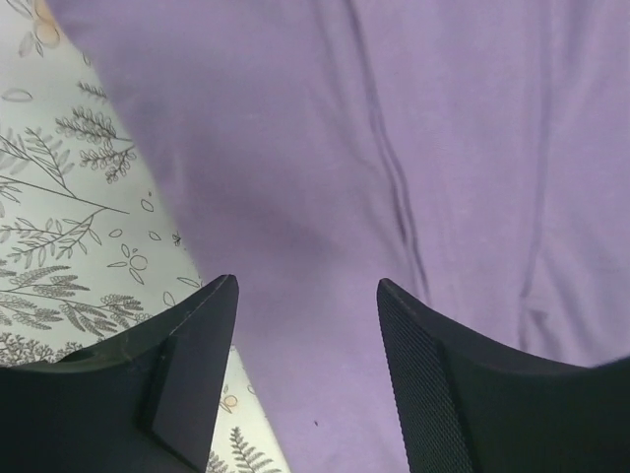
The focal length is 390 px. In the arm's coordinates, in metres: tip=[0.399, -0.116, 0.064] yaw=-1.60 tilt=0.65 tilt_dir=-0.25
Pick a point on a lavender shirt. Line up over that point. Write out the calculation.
Lavender shirt: pixel (336, 145)
Spot straight below the gripper: (288, 251)
Error right in the picture: about 0.023 m
Error up in the picture: about 0.053 m
Picture right, in the arm's axes = (cos(yaw), sin(yaw)) = (cos(-1.60), sin(-1.60)) = (-0.029, -1.000)
Picture up, in the arm's axes = (-sin(yaw), cos(yaw)) = (1.000, -0.029)
Move = error right * picture right + error up * picture up = 0.023 * (-0.029, -1.000) + 0.053 * (1.000, -0.029) = (0.052, -0.025) m
Target = tip + move = (0.399, -0.116) + (0.052, -0.025) = (0.451, -0.141) m
Length of the move = sqrt(0.052^2 + (-0.025)^2) = 0.058 m
Lined up already (within 0.02 m)? 0.058 >= 0.02, so no
